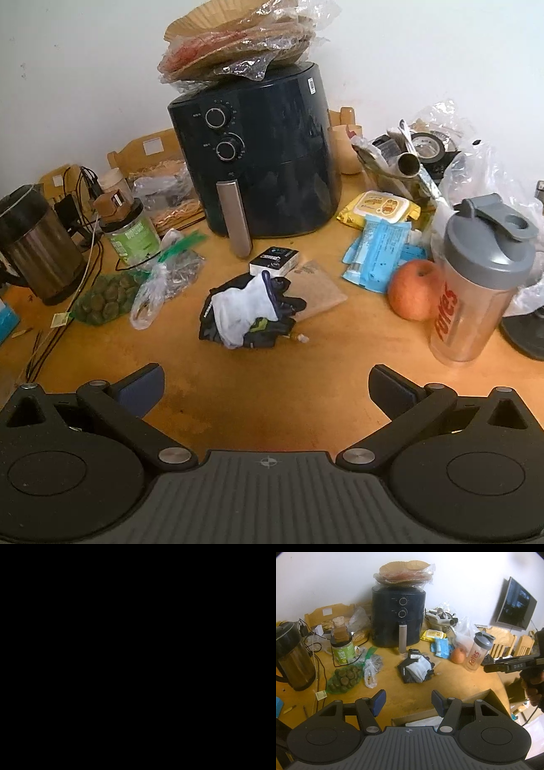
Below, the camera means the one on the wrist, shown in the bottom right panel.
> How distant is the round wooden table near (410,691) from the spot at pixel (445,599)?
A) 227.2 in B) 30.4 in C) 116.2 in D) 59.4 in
B)
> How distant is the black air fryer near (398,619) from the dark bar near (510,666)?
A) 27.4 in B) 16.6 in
B)
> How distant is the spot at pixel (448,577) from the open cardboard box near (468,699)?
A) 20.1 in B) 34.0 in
B)
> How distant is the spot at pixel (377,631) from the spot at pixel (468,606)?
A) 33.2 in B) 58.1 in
A)
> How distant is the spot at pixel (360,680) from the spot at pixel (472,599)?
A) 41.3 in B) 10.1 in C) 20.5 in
A)
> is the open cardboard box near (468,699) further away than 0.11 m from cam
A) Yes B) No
A)
